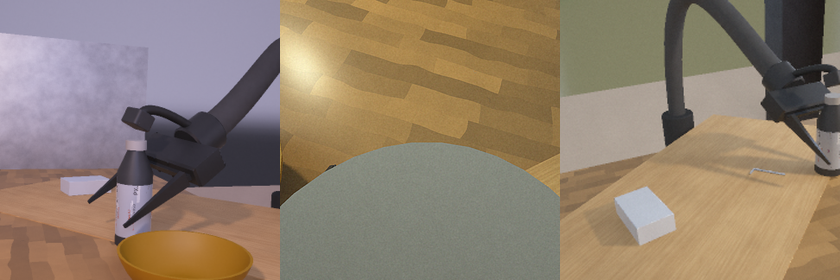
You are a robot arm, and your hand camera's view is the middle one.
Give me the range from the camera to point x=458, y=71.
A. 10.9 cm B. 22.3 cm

B

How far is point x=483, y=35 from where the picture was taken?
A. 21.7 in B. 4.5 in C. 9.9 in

C

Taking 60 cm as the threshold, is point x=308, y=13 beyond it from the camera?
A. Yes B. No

B

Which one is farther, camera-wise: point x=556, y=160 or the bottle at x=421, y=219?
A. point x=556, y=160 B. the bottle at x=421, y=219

A

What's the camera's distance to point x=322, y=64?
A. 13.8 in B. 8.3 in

B

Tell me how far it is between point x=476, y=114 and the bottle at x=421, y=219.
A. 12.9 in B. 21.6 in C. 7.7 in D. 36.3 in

C

